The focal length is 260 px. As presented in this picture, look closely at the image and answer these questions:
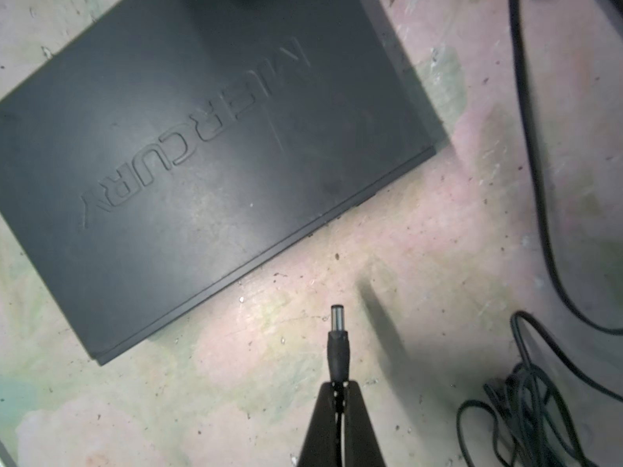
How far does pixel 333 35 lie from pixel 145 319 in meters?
0.13

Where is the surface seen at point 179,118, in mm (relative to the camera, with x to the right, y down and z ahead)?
(-53, -43, 115)

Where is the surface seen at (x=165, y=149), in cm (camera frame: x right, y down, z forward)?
(-5.9, -3.2, 11.7)

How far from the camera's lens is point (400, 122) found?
3.91 inches

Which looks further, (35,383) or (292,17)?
(35,383)

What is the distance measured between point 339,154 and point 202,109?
0.191 ft

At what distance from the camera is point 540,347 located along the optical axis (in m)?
0.11

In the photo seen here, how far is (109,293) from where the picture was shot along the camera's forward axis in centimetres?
12.4

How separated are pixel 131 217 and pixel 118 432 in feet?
0.38

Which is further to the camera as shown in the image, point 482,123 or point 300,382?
point 300,382

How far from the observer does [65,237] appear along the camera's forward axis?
0.13 m

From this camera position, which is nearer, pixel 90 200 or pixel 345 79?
pixel 345 79

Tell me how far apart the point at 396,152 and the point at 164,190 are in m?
0.10

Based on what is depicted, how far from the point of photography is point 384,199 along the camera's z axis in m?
0.12

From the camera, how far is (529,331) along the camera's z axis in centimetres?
11.1

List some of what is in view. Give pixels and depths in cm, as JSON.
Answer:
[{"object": "barrel plug", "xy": [338, 344], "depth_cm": 9.4}]

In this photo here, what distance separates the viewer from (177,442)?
0.15 metres

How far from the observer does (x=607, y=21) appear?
9.8 centimetres
